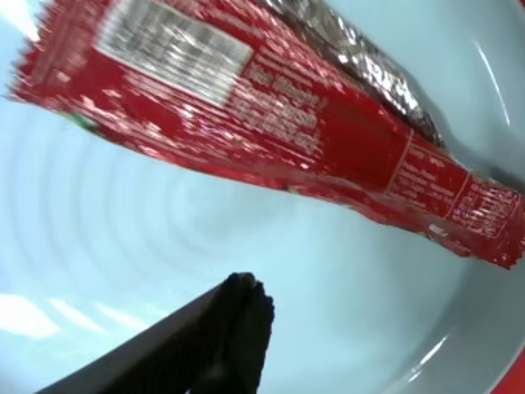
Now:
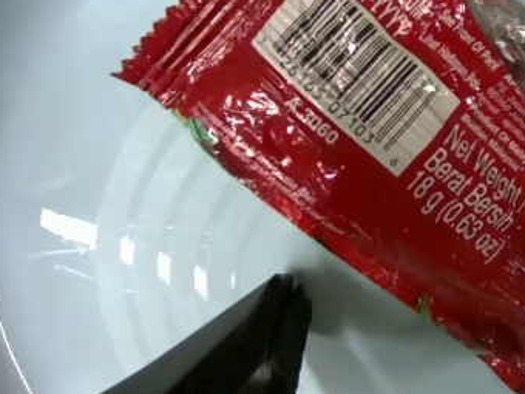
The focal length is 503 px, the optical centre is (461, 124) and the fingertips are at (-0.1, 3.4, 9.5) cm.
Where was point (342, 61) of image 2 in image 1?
[159, 42]
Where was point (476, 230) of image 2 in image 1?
[293, 132]
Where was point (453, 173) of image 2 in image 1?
[261, 96]
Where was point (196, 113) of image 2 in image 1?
[74, 107]
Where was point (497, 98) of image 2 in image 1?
[277, 38]
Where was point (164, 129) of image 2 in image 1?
[52, 128]
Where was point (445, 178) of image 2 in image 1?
[257, 101]
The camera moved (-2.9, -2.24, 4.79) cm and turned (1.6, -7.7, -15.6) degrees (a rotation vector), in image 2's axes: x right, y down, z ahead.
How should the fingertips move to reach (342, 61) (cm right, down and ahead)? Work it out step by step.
Match in image 1: (159, 42)
Lens distortion: small
Corrected for the turn = (159, 42) rotated by (-1.6, 7.7, 15.6) degrees = (273, -3)
Parallax in x = 273 - 342 = -69 px
Pixels from centre = 273 - 461 = -188 px
Depth = (focal length * move right - pixels from centre * move ahead) / parallax = (503 * (-2.9) - (-188) * 4.79) / (-69) = (-1458.7 - (-900.52)) / (-69) = -558.18 / (-69) = 8.1 cm
Right of the camera = (x - centre x) * depth / focal length = (342 - 461) * 8.1 / 503 = -1.9 cm
Down from the camera = (y - centre y) * depth / focal length = (61 - 124) * 8.1 / 503 = -1.0 cm
Offset = (right, down, depth) - fingertips = (-1.9, -1.0, 8.1) - (-0.1, 3.4, 9.5) = (-1.8, -4.4, -1.4) cm
Would the fingertips close on that exact spot? no
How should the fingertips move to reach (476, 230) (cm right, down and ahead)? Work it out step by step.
Match in image 1: (293, 132)
Lens distortion: small
Corrected for the turn = (293, 132) rotated by (-1.6, 7.7, 15.6) degrees = (367, 110)
Parallax in y = 110 - 230 = -120 px
Pixels from centre = 110 - 124 = -14 px
Depth = (focal length * move down - pixels from centre * move ahead) / parallax = (503 * (-2.24) - (-14) * 4.79) / (-120) = (-1126.72 - (-67.06)) / (-120) = -1059.66 / (-120) = 8.8 cm
Right of the camera = (x - centre x) * depth / focal length = (476 - 461) * 8.8 / 503 = 0.3 cm
Down from the camera = (y - centre y) * depth / focal length = (230 - 124) * 8.8 / 503 = 1.9 cm
Offset = (right, down, depth) - fingertips = (0.3, 1.9, 8.8) - (-0.1, 3.4, 9.5) = (0.4, -1.5, -0.7) cm
Would the fingertips close on that exact spot? maybe
